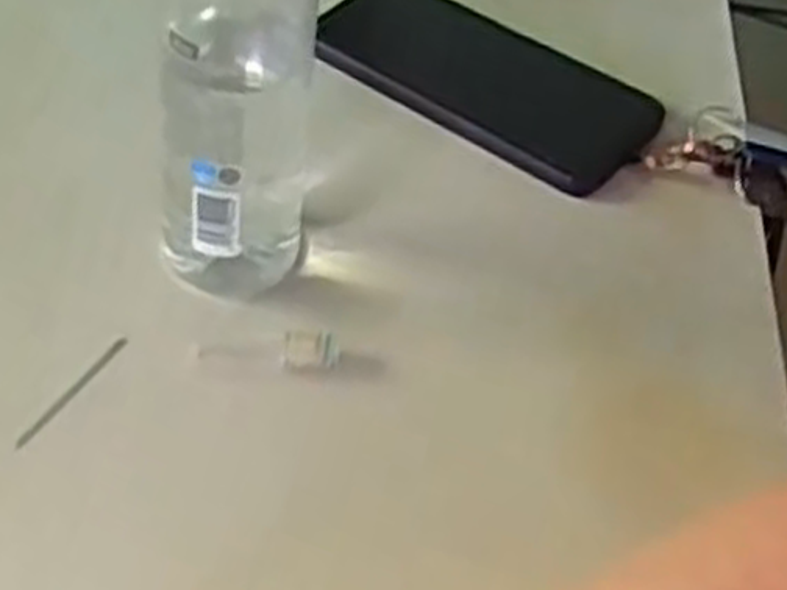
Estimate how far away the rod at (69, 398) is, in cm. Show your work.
Edge pixels: (126, 337), (15, 448)
Real span ≈ 5.8 cm
Apparent span = √((126 − 15)² + (448 − 337)²) = 157 px
Focal length ≈ 1240 px
Distance from the camera = focal length × real span ÷ apparent span = 1240 × 5.8 ÷ 157 = 45.8 cm
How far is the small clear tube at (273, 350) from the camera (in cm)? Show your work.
Edge pixels: (195, 350), (340, 350)
Real span ≈ 5.5 cm
Apparent span = 340 − 195 = 145 px
Distance from the camera = focal length × real span ÷ apparent span = 1240 × 5.5 ÷ 145 = 47.0 cm
